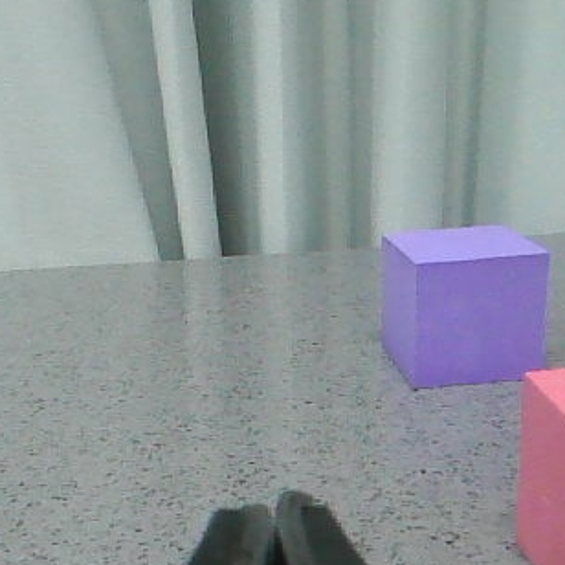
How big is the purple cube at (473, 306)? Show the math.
Real span ≈ 7.8 cm
Opposite edges: (384, 306), (545, 306)
Span in the image = 545 − 384 = 161 px
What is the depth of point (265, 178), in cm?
65.5
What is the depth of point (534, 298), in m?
0.402
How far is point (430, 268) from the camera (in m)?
0.390
